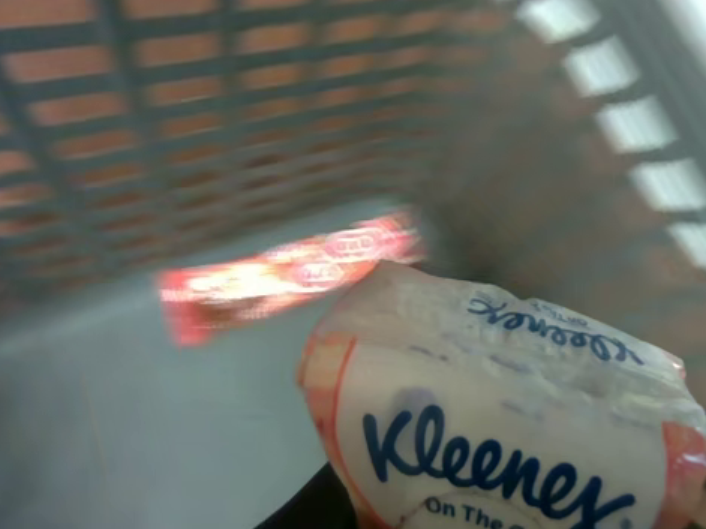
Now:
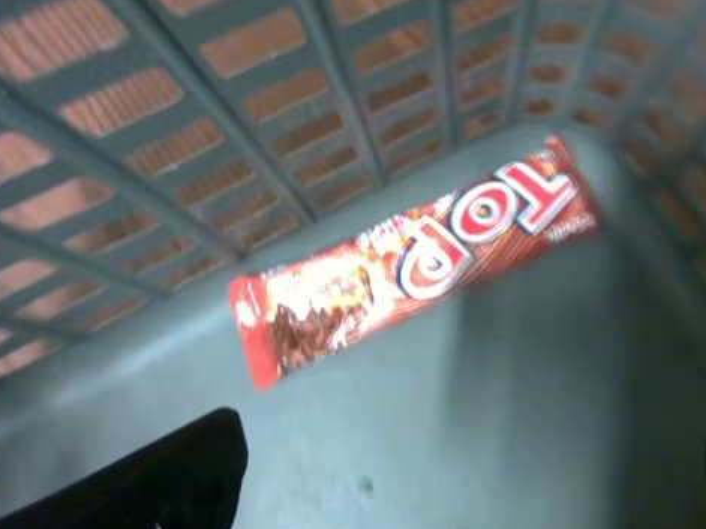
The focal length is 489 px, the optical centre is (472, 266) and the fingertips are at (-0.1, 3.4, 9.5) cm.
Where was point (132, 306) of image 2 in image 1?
[88, 279]
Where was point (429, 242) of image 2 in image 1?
[314, 259]
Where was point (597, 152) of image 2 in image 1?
[424, 220]
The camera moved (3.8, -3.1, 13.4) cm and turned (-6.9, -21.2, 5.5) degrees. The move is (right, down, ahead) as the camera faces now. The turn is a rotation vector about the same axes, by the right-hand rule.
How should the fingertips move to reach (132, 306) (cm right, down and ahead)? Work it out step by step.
Match in image 1: (88, 279)
Lens distortion: small
Corrected for the turn = (88, 279) rotated by (6.9, 21.2, -5.5) degrees = (323, 245)
Disparity in x = 323 - 132 = 191 px
Pixels from centre = 323 - 472 = -149 px
Depth = (focal length * move right - pixels from centre * move ahead) / disparity = (489 * 3.8 - (-149) * 13.4) / 191 = (1858.2 - (-1996.6)) / 191 = 3854.8 / 191 = 20.2 cm
Right of the camera ≈ -14.2 cm
Down from the camera ≈ 1.7 cm
From the fingertips = (right, down, depth) - fingertips = (-14.2, 1.7, 20.2) - (-0.1, 3.4, 9.5) = (-14.1, -1.7, 10.7) cm
Between the fingers? no
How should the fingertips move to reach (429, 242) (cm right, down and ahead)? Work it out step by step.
Match in image 1: (314, 259)
Lens distortion: small
Corrected for the turn = (314, 259) rotated by (6.9, 21.2, -5.5) degrees = (497, 207)
Disparity in x = 497 - 429 = 68 px
Pixels from centre = 497 - 472 = 25 px
Depth = (focal length * move right - pixels from centre * move ahead) / disparity = (489 * 3.8 - 25 * 13.4) / 68 = (1858.2 - 335) / 68 = 1523.2 / 68 = 22.4 cm
Right of the camera = (x - centre x) * depth / focal length = (429 - 472) * 22.4 / 489 = -2.0 cm
Down from the camera = (y - centre y) * depth / focal length = (242 - 266) * 22.4 / 489 = -1.1 cm
From the fingertips = (right, down, depth) - fingertips = (-2.0, -1.1, 22.4) - (-0.1, 3.4, 9.5) = (-1.9, -4.5, 12.9) cm
Between the fingers? no
